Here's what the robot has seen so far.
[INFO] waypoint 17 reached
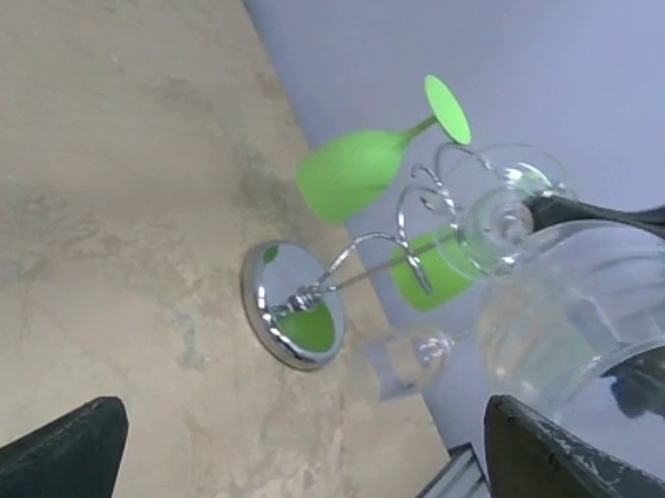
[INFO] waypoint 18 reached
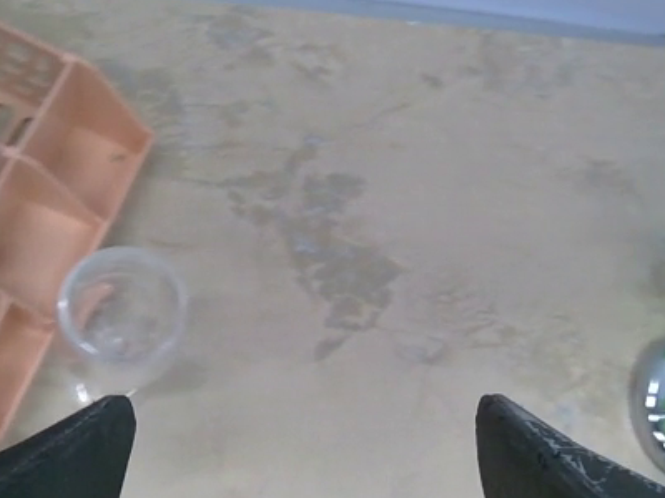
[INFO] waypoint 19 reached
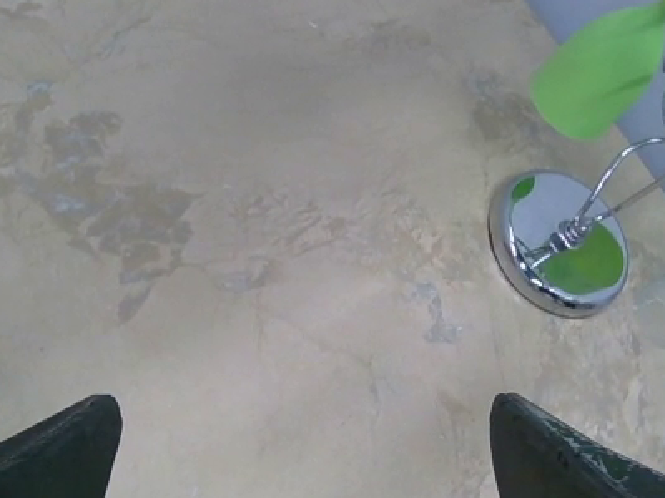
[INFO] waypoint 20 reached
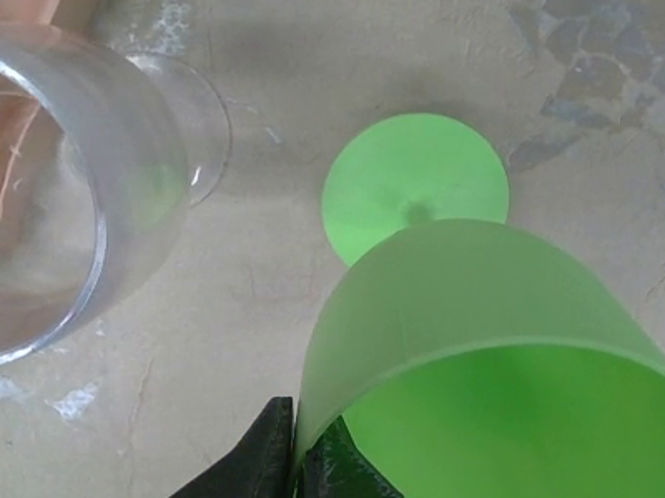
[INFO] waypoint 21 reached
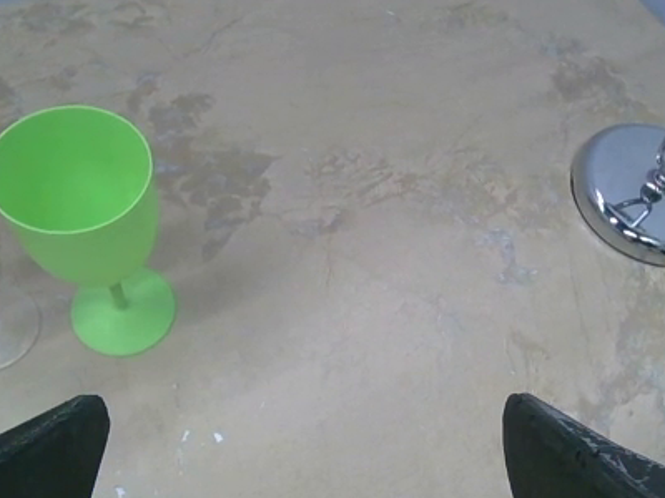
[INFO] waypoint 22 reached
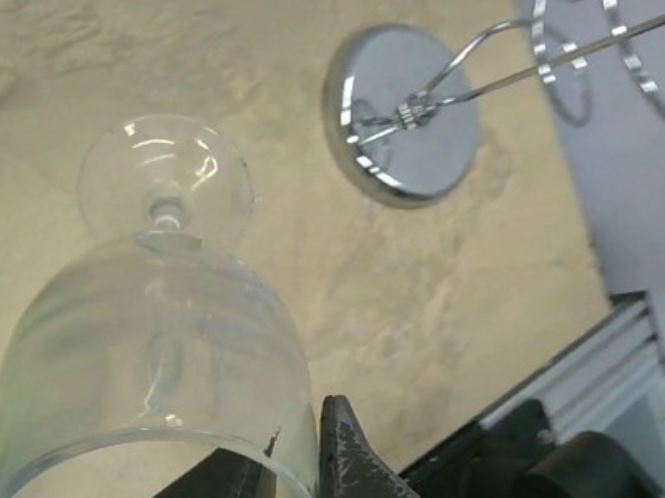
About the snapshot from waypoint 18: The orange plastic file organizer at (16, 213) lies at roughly 451 millimetres from the camera.
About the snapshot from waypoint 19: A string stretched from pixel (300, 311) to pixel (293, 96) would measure 202 millimetres.
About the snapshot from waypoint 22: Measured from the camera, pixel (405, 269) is 531 millimetres away.
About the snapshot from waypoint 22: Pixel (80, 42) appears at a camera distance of 415 millimetres.
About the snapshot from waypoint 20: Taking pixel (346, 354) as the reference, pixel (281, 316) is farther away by 190 millimetres.
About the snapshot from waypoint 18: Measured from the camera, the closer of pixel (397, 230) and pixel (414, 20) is pixel (397, 230).
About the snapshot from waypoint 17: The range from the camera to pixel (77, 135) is 582 millimetres.
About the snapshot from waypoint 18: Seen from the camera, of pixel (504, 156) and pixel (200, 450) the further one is pixel (504, 156).
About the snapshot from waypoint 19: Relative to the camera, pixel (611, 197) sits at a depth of 672 millimetres.
